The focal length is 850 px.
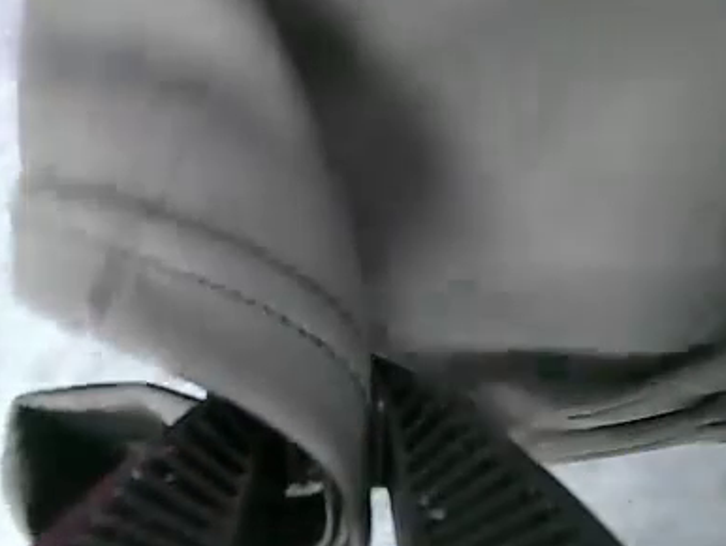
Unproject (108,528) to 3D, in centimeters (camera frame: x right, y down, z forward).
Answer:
(-2.7, 2.7, 9.3)

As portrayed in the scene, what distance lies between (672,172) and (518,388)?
63mm

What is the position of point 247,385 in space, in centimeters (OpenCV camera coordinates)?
(-1.5, 1.5, 11.3)

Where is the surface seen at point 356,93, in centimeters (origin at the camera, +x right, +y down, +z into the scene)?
(-0.1, -3.7, 17.6)

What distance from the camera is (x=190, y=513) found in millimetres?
96

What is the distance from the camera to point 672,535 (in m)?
0.24

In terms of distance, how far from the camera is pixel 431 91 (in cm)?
17.5

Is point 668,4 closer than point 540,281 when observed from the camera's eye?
Yes

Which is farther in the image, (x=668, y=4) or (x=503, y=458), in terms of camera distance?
(x=668, y=4)

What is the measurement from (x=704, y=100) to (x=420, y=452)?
0.360 feet

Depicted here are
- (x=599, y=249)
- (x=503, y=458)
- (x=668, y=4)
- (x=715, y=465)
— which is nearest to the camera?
(x=503, y=458)

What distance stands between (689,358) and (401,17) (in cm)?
10.5

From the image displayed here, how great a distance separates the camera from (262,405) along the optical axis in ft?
0.37

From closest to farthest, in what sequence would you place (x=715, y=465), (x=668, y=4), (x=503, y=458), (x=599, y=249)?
(x=503, y=458) → (x=668, y=4) → (x=599, y=249) → (x=715, y=465)

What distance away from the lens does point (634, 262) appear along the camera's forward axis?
19.3 centimetres

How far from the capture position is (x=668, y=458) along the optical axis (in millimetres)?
229

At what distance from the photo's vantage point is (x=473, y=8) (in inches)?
6.51

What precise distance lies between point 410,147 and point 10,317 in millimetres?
106

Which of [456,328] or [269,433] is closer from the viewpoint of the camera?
[269,433]

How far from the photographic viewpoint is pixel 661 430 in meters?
0.21

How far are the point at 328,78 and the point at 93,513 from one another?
105 mm

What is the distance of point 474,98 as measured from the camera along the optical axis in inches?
6.92

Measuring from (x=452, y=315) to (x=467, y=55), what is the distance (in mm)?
62
